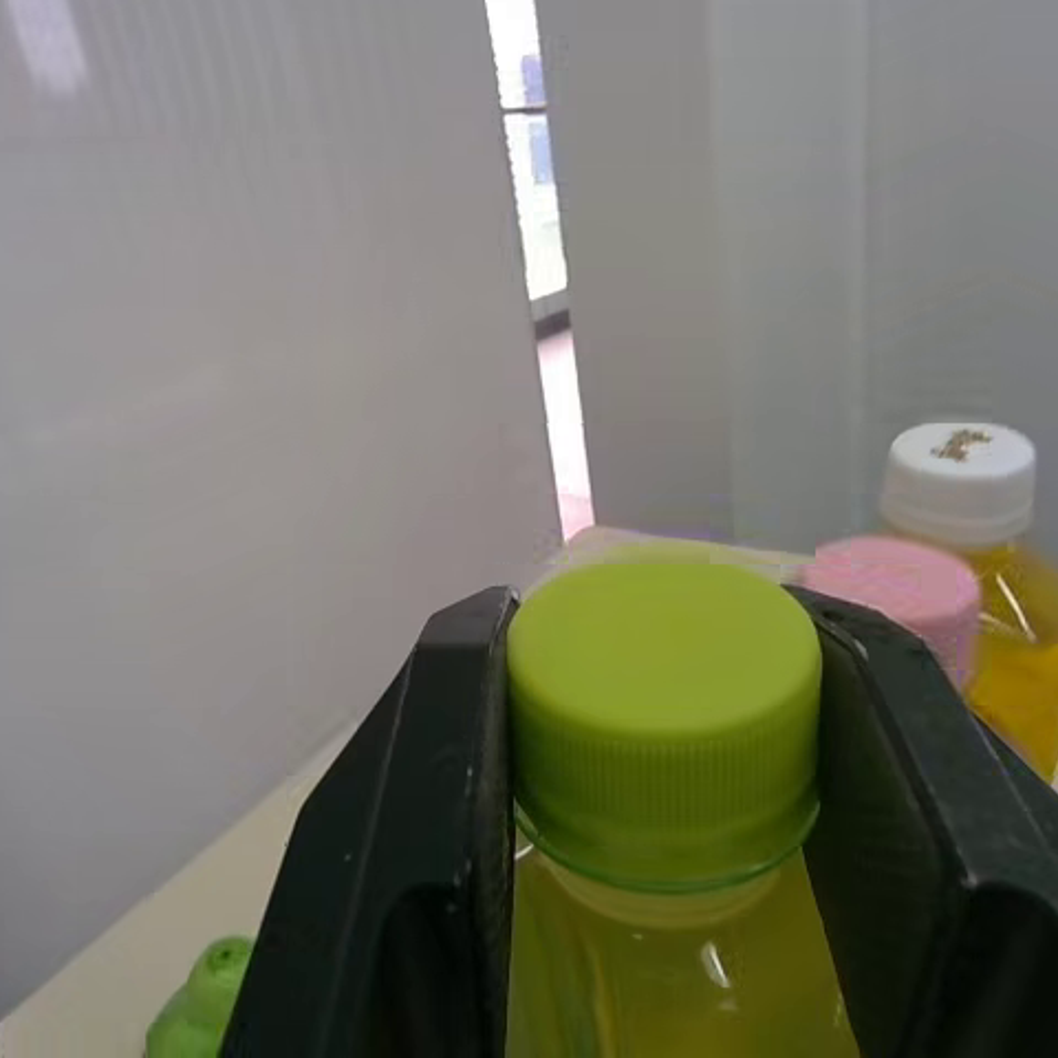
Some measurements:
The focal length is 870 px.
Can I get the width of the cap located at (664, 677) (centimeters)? 3 centimeters.
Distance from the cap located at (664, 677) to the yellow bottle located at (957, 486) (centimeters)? 14 centimeters.
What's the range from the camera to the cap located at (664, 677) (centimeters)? 8 centimeters.
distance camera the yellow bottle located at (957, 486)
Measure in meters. 0.19 meters.
